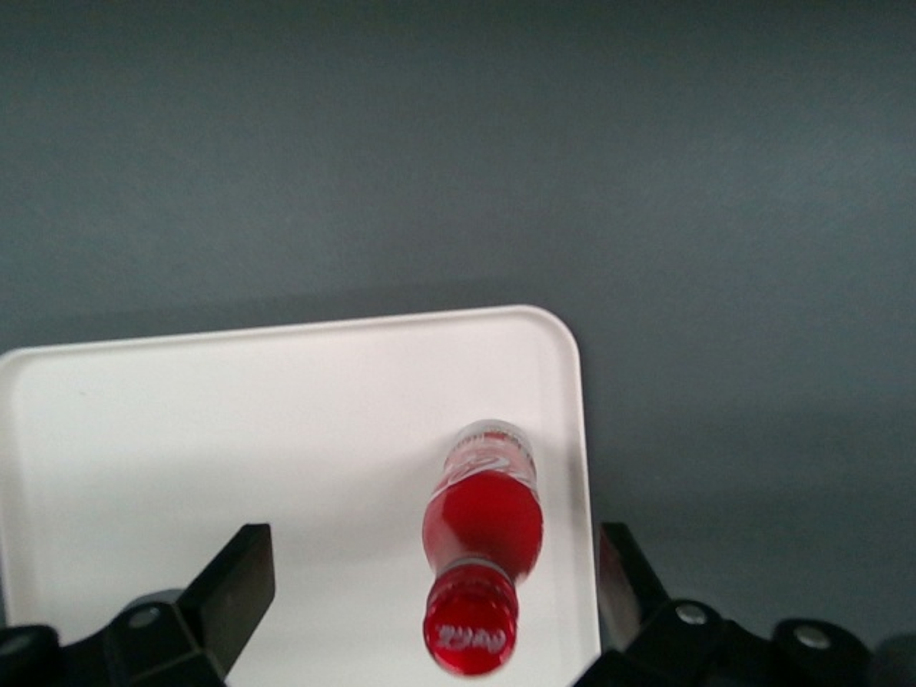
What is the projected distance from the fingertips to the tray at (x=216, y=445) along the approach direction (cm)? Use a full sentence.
In the gripper's forward direction, the gap from the tips to the tray at (x=216, y=445) measures 18.9 cm.
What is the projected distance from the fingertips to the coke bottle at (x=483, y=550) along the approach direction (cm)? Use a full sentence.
In the gripper's forward direction, the gap from the tips to the coke bottle at (x=483, y=550) measures 3.8 cm.
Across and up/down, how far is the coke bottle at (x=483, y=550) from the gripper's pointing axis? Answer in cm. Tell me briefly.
Go 1.6 cm right and 2.5 cm down.
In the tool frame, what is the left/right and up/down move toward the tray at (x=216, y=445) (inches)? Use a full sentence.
It's 5.8 in left and 1.4 in down in the gripper's frame.
